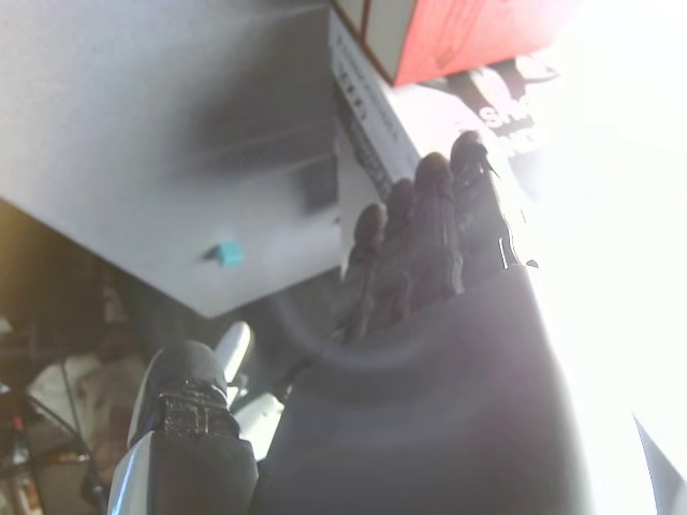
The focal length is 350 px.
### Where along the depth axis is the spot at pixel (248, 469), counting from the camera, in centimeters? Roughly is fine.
About 7 cm from the camera.

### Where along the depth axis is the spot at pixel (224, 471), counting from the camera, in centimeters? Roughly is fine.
About 6 cm from the camera.

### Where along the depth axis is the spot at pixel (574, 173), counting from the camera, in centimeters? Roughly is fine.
About 18 cm from the camera.

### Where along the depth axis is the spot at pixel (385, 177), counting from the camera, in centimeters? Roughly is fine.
About 22 cm from the camera.

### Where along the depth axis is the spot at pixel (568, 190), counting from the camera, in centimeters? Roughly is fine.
About 18 cm from the camera.

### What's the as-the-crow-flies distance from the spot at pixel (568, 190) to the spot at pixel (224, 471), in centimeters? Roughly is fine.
~19 cm

